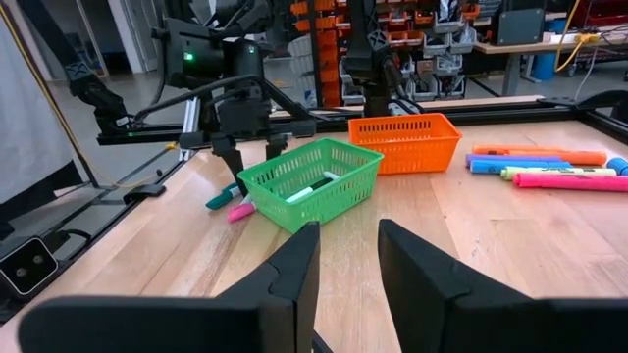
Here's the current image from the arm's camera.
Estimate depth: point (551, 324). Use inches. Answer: 1.5
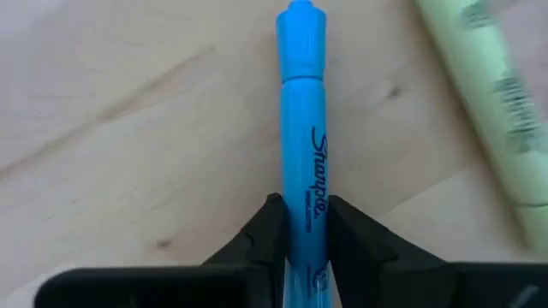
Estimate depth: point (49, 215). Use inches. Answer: 4.5
